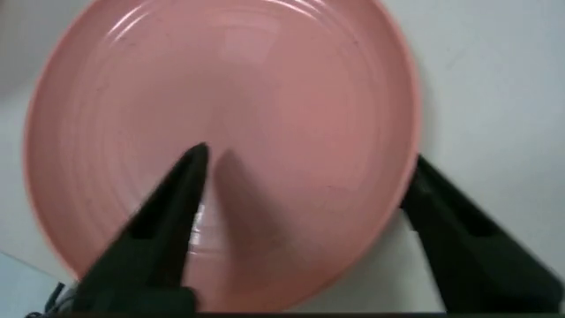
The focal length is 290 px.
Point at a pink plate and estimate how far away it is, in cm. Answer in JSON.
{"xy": [238, 115], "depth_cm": 14.1}
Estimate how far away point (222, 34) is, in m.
0.146
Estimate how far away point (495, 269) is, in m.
0.073
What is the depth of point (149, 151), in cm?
14.4
